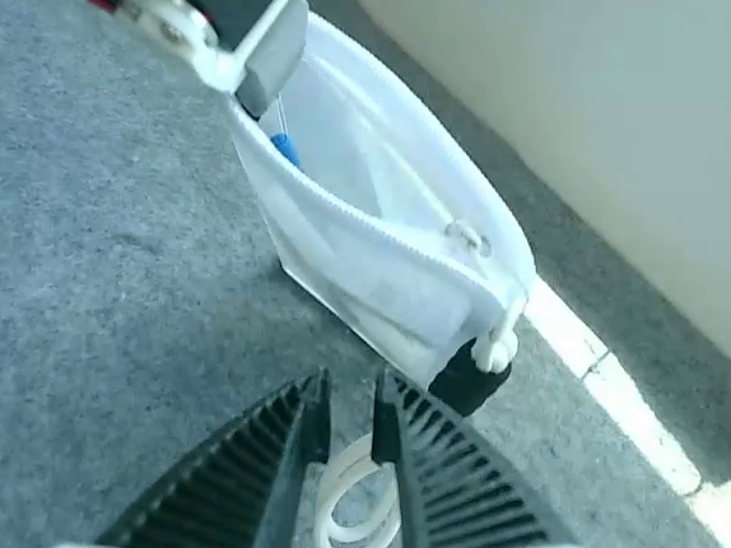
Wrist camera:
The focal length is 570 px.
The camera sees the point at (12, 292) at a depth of 0.31 meters.
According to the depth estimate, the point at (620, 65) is 0.45 meters from the camera.
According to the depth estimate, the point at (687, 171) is 0.43 meters from the camera.
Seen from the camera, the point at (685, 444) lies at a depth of 0.38 meters.
